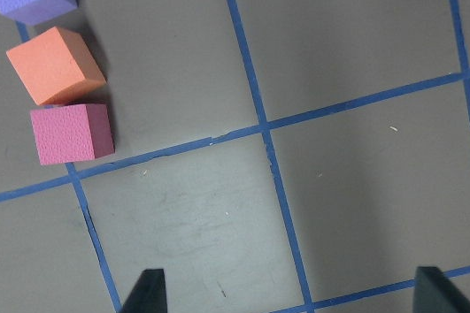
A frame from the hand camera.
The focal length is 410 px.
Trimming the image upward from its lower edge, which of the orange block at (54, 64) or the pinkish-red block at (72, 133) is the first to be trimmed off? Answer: the pinkish-red block
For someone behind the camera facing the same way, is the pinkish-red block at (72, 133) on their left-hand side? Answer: yes
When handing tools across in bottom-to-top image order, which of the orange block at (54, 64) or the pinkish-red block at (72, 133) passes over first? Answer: the pinkish-red block
